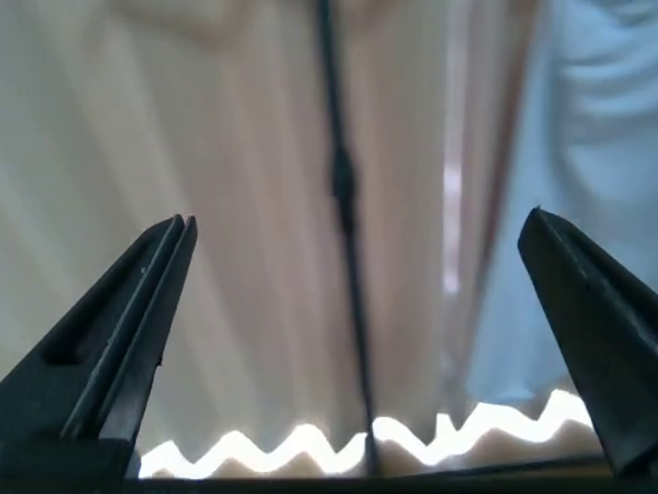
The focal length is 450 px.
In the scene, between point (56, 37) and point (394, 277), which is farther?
point (394, 277)

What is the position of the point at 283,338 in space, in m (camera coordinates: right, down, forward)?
(-0.089, 0.175, 0.864)

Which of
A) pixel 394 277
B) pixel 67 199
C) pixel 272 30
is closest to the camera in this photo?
pixel 272 30

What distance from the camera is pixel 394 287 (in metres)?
0.811

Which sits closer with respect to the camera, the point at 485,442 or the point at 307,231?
the point at 307,231

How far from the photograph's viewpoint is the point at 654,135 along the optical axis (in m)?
0.494

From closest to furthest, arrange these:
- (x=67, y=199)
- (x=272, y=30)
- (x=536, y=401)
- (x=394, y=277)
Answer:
(x=272, y=30) < (x=67, y=199) < (x=394, y=277) < (x=536, y=401)

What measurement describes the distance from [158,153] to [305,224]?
0.766 feet

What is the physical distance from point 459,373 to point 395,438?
0.279m

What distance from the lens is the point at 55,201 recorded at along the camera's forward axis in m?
0.634

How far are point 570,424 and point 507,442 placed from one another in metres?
0.153

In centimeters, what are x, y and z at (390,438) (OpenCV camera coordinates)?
(14.6, 45.9, 107.0)

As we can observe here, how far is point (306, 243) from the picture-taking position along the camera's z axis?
0.714 meters

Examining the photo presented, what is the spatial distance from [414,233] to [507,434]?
62.9 cm

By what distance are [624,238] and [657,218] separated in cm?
4.6

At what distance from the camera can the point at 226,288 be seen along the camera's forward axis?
2.442 ft

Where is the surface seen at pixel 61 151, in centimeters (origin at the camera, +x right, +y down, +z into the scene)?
(-36.7, -13.1, 60.0)

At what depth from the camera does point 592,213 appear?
1.924ft

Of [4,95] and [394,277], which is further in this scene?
[394,277]

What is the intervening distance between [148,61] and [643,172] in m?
0.598

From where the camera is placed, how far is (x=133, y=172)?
0.629 m

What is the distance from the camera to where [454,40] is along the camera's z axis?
1.731 feet

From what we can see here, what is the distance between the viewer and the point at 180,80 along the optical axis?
21.57 inches
